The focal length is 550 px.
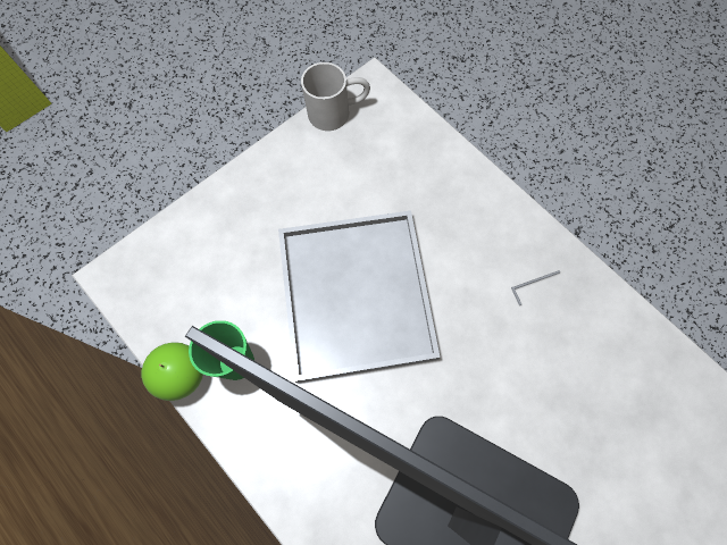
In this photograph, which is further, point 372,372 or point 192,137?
point 192,137

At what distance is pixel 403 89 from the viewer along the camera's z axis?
90.2cm

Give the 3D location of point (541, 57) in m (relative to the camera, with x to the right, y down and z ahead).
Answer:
(0.610, -0.738, 1.839)

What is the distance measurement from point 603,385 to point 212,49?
1691mm

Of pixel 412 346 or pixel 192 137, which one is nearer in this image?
pixel 412 346

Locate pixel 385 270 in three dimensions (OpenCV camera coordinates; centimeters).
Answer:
(3.3, -0.2, 79.0)

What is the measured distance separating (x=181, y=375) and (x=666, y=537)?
0.64m

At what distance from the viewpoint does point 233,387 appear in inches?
29.22

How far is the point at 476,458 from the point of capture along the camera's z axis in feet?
2.27

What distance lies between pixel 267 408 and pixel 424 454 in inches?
8.44

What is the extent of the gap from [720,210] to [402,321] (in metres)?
1.38

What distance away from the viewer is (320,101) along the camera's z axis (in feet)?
2.65

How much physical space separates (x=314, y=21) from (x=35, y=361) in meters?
1.57

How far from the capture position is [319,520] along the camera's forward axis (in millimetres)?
682

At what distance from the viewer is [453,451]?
0.69 m

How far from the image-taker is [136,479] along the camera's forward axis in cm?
71.6

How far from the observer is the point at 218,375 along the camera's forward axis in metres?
0.66

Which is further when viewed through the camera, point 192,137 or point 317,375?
point 192,137

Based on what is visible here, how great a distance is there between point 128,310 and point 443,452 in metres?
0.47

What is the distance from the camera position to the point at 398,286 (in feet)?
2.56

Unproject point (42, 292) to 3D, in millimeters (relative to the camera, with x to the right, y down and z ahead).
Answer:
(-904, 56, 1598)
